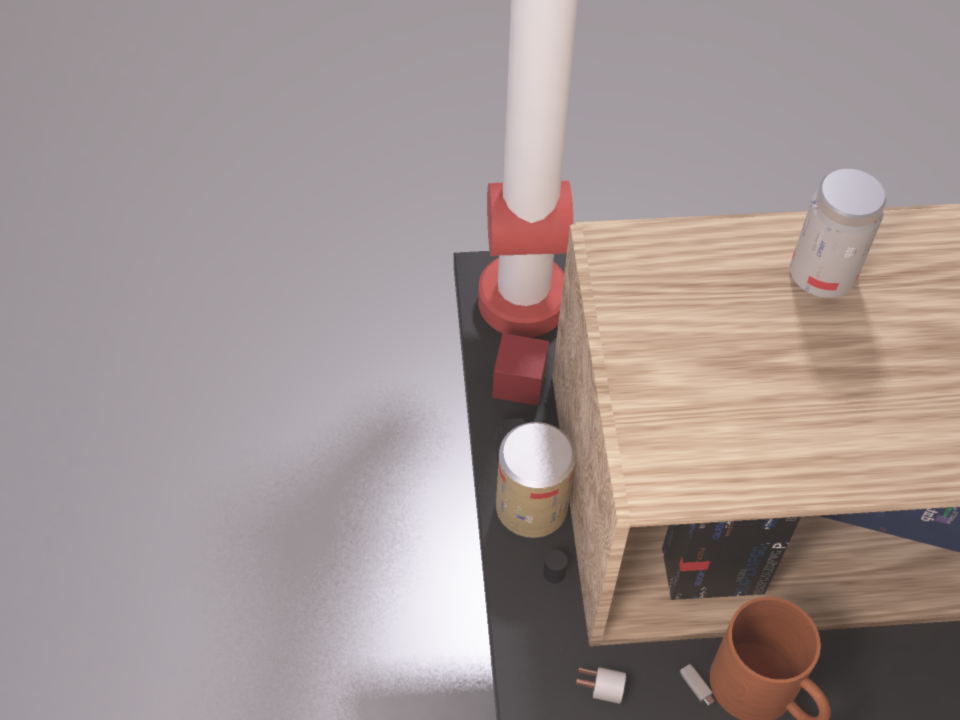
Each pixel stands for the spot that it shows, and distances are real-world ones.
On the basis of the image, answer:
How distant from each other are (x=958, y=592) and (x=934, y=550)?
0.158ft

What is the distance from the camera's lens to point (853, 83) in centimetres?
261.4

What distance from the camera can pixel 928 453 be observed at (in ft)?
3.624

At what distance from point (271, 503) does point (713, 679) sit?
3.199ft

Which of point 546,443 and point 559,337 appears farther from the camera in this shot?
point 559,337

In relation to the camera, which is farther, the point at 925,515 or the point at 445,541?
the point at 445,541

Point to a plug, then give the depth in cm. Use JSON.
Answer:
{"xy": [697, 684], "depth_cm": 123.9}

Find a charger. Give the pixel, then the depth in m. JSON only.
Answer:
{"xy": [605, 684], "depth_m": 1.216}

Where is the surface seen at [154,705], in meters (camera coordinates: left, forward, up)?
(0.460, 1.850, -0.488)

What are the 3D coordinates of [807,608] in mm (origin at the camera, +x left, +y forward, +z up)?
(-321, 1284, -244)

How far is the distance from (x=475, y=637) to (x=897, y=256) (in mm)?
943

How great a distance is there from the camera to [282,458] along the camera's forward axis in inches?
82.17

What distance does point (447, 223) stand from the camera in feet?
7.804

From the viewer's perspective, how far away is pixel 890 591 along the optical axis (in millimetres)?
1296

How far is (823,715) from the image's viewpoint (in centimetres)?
116.1

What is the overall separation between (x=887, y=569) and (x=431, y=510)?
0.875 metres

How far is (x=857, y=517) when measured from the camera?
1.324 meters

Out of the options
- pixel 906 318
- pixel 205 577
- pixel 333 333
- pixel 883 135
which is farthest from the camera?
pixel 883 135

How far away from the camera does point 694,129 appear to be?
2.530 meters
